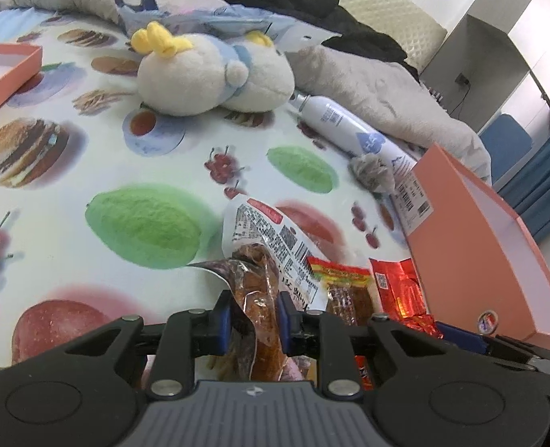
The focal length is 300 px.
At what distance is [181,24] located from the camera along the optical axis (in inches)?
11.94

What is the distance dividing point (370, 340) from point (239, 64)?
0.301m

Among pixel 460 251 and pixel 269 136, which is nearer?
pixel 460 251

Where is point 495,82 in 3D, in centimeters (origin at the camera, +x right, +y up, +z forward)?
(158.9, 100.0, 153.3)

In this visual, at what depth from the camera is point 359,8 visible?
1.476m

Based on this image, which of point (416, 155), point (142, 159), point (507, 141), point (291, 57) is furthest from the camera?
point (507, 141)

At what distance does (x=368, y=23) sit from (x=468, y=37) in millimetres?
821

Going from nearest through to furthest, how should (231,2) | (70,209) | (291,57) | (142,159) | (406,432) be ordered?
(406,432) < (70,209) < (142,159) < (291,57) < (231,2)

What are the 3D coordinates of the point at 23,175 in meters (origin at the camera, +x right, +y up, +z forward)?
(-0.202, 0.040, 0.178)

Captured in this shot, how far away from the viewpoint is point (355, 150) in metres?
0.458

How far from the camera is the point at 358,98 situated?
1.870 feet

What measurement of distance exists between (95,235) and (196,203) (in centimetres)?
9.5

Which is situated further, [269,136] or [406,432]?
[269,136]

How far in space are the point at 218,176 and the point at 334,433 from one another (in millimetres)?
276

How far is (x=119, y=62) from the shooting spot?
351 millimetres

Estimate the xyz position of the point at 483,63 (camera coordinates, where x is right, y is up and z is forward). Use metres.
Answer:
(1.593, 1.205, 1.621)

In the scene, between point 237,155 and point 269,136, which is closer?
point 237,155

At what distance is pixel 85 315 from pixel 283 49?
1.543ft

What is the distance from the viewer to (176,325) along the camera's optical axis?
0.088 metres

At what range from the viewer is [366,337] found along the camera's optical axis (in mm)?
93

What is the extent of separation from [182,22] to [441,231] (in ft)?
1.371

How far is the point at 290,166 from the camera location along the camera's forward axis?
1.217 feet

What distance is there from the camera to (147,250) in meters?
0.203
